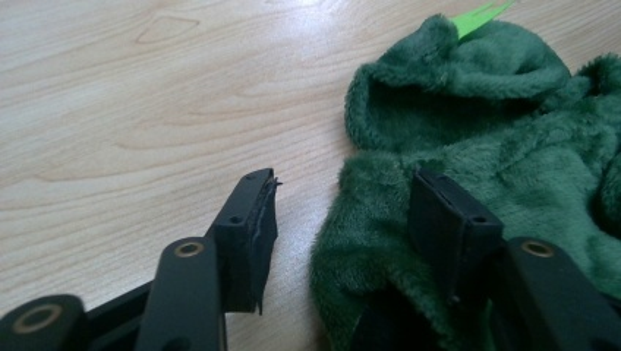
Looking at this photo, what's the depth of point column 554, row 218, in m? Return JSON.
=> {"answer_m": 0.088}
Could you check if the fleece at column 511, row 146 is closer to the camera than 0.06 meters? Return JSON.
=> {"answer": false}
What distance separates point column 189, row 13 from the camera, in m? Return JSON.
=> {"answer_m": 0.160}
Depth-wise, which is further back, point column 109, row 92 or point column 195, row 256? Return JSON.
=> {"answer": "point column 109, row 92"}
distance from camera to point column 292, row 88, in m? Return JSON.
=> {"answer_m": 0.146}
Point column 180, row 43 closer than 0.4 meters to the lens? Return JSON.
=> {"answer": true}
